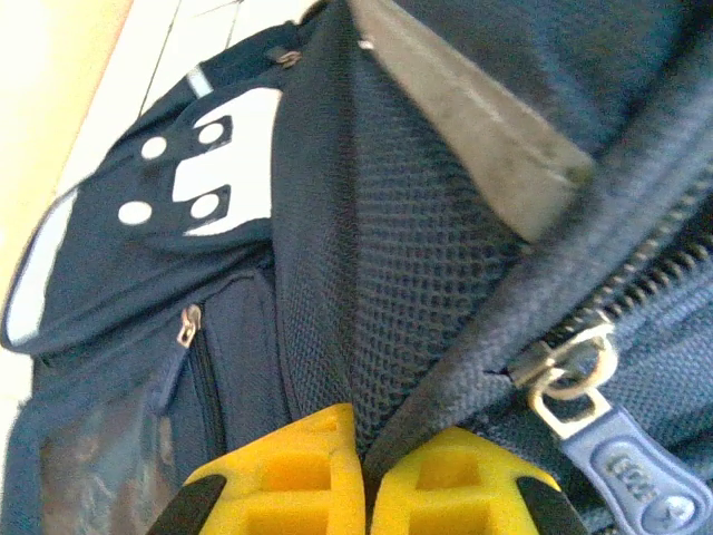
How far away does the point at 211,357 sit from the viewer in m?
0.192

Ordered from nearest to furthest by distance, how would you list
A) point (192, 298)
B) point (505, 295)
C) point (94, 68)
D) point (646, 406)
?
1. point (505, 295)
2. point (646, 406)
3. point (192, 298)
4. point (94, 68)

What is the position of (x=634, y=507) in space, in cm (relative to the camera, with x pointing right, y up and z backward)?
(4.7, -4.0, -7.4)

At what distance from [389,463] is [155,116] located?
29.6cm

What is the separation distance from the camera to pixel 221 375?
185mm

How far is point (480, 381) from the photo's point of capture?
0.221ft

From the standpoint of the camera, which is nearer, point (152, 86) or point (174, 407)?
point (174, 407)

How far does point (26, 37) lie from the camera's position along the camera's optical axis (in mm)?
473

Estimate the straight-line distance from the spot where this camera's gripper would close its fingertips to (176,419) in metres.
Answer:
0.125

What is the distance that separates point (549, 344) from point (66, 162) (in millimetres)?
553

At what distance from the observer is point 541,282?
63 mm

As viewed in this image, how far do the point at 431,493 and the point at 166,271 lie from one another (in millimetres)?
190

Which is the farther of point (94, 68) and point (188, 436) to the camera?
point (94, 68)

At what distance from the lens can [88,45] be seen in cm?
53.0

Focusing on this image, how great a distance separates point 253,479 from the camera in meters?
0.063

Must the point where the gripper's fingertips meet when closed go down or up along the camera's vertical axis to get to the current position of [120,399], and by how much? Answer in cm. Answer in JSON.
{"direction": "down", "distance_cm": 2.7}

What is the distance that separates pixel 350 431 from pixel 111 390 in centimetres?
17.9

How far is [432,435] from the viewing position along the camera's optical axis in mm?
71

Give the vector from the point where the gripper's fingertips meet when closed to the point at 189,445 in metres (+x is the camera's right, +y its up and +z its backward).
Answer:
(-0.069, -0.038, -0.086)

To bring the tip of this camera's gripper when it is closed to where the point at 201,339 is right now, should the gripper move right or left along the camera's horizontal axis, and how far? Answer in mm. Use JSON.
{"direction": "left", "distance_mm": 71}

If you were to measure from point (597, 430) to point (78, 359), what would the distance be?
0.812 feet

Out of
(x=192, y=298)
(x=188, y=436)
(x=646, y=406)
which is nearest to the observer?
(x=646, y=406)

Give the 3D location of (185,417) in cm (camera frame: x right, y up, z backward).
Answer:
(-7.2, -6.2, -18.6)

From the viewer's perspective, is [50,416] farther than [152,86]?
No

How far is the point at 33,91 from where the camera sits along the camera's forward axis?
0.478 m

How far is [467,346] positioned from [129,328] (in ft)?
0.678

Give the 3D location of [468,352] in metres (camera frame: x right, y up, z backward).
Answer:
(0.017, -0.012, -0.066)
